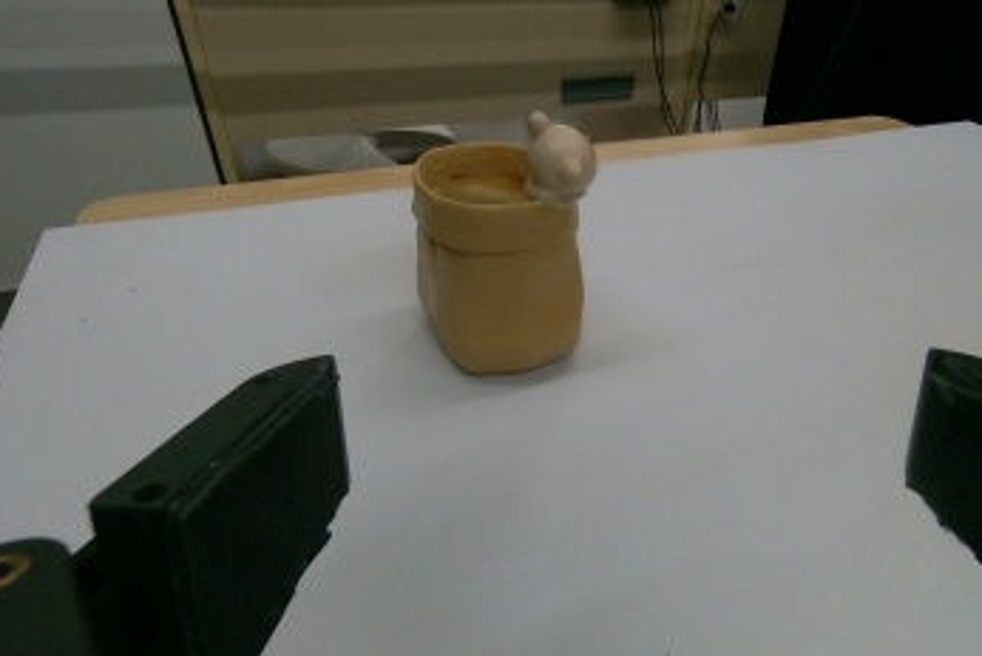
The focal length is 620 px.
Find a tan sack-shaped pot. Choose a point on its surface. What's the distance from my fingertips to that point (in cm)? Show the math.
Where the fingertips would meet: at (615, 382), depth ≈ 11.4 cm
Tan sack-shaped pot: at (498, 248), depth ≈ 23.9 cm
Forward = object depth − fingertip depth = 23.9 − 11.4 = 12.5 cm
Right of the fingertips ≈ -3.5 cm
Down from the fingertips ≈ -4.3 cm
Straight-line distance = √(forward² + right² + down²) = √(12.5² + (-3.5)² + (-4.3)²) = 13.7 cm
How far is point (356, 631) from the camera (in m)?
0.178
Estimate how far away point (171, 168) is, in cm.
122.3
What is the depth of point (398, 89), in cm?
136.2
